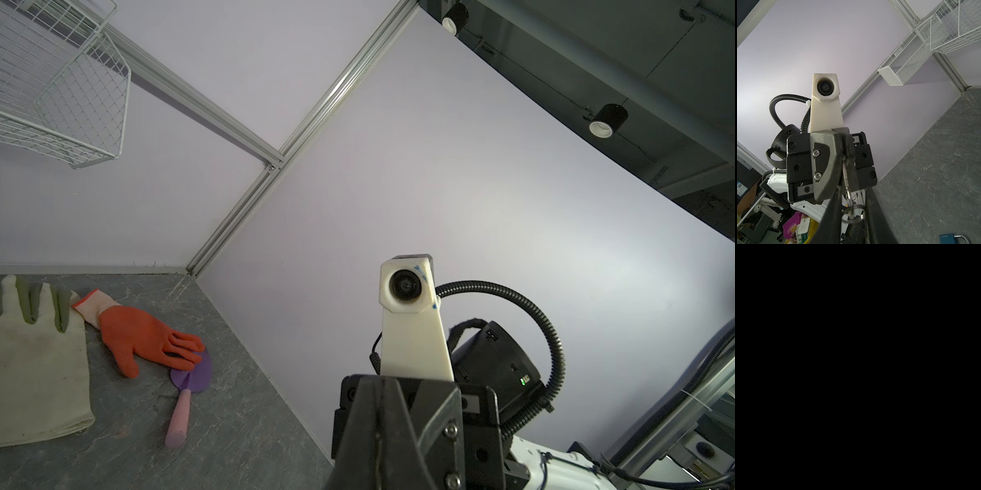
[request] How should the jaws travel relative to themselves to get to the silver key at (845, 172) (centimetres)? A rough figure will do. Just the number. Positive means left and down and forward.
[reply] 0, -1, 1
